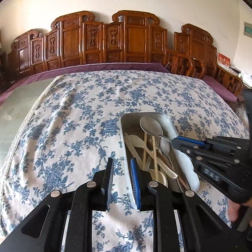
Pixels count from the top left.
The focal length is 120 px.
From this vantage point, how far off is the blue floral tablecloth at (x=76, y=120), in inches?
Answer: I'd estimate 13.1 inches.
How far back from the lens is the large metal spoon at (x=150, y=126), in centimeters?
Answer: The large metal spoon at (x=150, y=126) sits about 22.9 centimeters away.
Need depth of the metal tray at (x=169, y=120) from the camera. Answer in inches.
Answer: Estimated at 11.0 inches.
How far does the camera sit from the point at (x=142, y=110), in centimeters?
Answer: Its depth is about 38.0 centimeters.
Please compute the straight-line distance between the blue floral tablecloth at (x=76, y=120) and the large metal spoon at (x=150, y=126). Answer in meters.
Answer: Approximately 0.222 meters.
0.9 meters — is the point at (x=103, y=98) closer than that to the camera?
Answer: yes
